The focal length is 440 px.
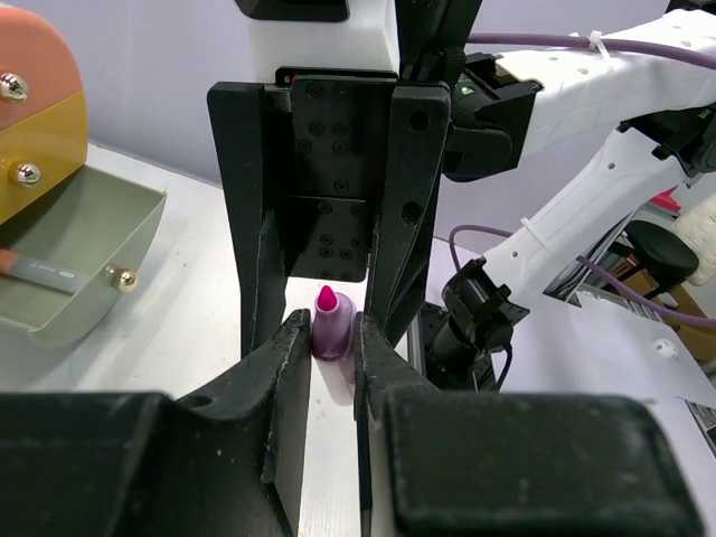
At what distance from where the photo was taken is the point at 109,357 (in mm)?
416

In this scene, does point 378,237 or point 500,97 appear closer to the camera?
point 378,237

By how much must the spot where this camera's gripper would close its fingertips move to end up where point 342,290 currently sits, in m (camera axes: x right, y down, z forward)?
(-0.004, 0.007, 0.449)

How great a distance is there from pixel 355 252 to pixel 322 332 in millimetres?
84

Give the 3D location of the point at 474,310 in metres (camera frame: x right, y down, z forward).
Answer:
(0.136, 0.041, 0.476)

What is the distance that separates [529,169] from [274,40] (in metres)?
0.649

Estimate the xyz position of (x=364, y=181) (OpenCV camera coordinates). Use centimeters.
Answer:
(0.6, -3.8, 18.3)

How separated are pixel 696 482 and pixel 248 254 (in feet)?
2.340

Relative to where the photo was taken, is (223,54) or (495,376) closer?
(495,376)

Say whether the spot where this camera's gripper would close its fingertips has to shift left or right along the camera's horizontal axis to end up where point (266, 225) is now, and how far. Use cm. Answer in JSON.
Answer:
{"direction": "left", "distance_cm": 2.7}

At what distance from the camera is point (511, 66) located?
0.956 ft

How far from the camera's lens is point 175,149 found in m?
0.715

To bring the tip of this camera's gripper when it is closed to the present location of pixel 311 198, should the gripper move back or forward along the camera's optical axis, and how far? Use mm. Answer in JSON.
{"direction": "forward", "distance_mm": 42}

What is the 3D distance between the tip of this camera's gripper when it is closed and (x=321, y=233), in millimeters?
65

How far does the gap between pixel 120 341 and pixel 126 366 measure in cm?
3.1

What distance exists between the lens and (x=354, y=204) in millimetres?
191

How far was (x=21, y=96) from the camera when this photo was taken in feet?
1.052

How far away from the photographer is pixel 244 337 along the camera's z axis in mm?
172

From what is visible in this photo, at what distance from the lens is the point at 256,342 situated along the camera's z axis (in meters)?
0.172

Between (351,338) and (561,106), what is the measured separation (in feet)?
0.802

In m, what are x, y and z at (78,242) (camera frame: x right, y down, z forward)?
(-0.289, -0.033, 0.464)

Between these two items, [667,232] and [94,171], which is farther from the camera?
[667,232]

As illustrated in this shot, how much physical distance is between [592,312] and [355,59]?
0.823 metres

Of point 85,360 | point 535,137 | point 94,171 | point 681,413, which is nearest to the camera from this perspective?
point 535,137

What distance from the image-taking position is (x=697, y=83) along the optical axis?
321 millimetres

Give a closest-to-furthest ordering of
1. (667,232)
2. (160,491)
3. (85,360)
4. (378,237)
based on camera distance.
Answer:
(160,491) < (378,237) < (85,360) < (667,232)

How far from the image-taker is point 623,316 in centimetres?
86.3
